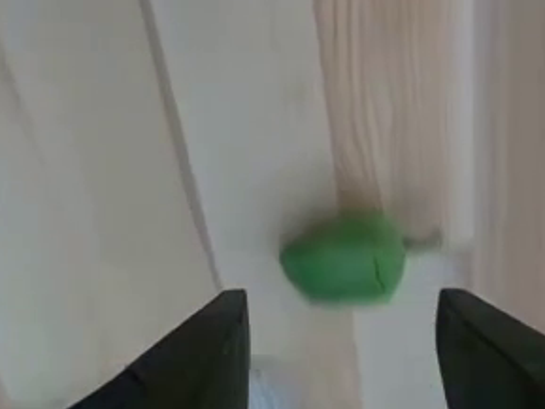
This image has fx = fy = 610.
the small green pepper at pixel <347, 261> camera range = 0.184 meters
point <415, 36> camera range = 0.172 meters
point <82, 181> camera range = 0.192 meters
